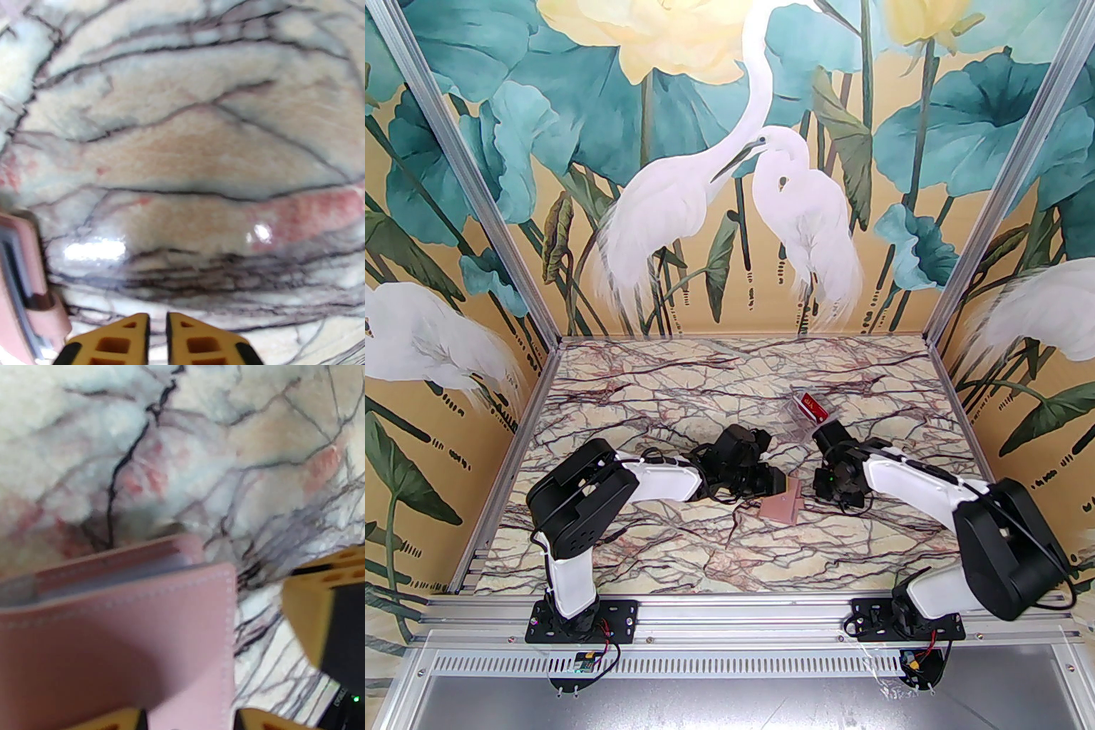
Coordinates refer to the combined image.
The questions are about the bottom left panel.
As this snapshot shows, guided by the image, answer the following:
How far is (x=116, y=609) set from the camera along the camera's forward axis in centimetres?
8.3

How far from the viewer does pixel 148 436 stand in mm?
113

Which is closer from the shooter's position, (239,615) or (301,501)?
(239,615)

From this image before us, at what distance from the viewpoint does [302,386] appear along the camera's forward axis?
0.609 feet

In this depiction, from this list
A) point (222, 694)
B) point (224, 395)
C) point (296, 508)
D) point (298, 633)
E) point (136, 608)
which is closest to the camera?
point (136, 608)

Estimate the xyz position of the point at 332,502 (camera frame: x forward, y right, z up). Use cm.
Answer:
(23.5, 9.4, 2.8)

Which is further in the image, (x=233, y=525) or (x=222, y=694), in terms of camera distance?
(x=233, y=525)

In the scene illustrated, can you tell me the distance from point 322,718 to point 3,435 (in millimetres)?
338

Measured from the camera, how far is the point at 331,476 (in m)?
0.229

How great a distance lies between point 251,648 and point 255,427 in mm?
100

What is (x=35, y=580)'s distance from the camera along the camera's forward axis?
86 millimetres

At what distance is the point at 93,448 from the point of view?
3.89 inches

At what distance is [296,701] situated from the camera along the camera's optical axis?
24.5cm

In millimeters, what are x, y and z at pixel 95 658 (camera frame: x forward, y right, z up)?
(82, -19, -24)

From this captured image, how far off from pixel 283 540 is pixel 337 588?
5.9cm

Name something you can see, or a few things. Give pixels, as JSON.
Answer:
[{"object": "grey-blue sleeves", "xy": [176, 561]}]

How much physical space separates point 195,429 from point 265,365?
58mm

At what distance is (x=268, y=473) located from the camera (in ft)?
0.552
